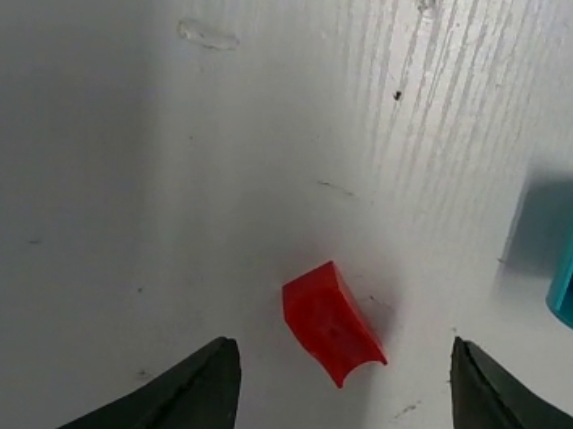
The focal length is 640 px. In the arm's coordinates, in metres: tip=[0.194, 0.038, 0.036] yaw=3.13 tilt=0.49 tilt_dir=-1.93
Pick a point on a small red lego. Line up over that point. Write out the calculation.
Small red lego: pixel (324, 318)
Where the gripper would land: (333, 315)
Offset right in the image ≈ -0.003 m
Offset up in the image ≈ 0.000 m
Image right, in the arm's axes = (cos(yaw), sin(yaw)) = (cos(3.13), sin(3.13)) = (-1.000, 0.012)
Image up, in the arm's axes = (-sin(yaw), cos(yaw)) = (-0.012, -1.000)
Move = offset right × image right + offset up × image up = -0.003 × (-1.000, 0.012) + 0.000 × (-0.012, -1.000) = (0.003, 0.000) m
Goal = tip + move = (0.194, 0.038) + (0.003, 0.000) = (0.197, 0.038) m
Distance to move = √(0.003² + 0.000²) = 0.003 m
Already lined up (within 0.02 m)? 0.003 < 0.02, so yes
